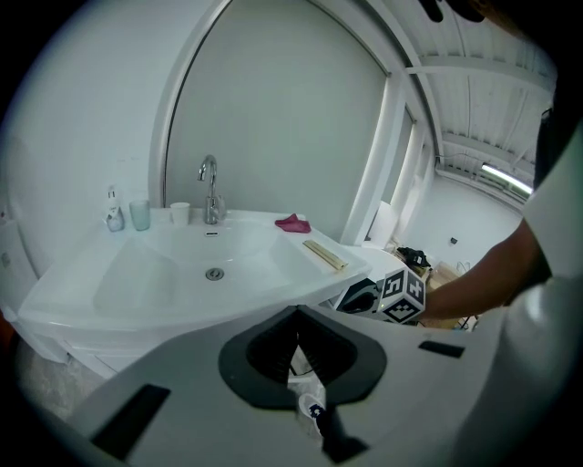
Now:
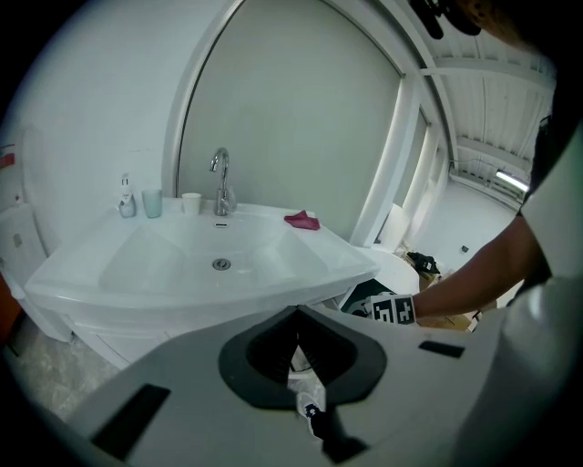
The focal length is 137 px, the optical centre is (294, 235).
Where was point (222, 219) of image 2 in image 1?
[213, 227]
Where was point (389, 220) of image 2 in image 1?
[378, 217]
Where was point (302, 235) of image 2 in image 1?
[294, 239]
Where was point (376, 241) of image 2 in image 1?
[366, 238]
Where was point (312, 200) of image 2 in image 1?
[301, 202]
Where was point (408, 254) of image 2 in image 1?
[398, 250]
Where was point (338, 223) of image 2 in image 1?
[327, 224]
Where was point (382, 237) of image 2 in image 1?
[371, 234]
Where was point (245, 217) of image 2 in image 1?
[235, 224]
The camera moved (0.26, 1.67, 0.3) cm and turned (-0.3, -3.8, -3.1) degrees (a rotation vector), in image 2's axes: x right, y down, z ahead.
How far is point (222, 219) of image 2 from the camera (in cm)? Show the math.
Match in image 1: (213, 227)
Lens distortion: too large to triangulate
Estimated depth ≈ 51.9 cm
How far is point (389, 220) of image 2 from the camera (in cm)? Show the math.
Match in image 1: (378, 217)
Lens distortion: too large to triangulate
Estimated depth ≈ 199.8 cm
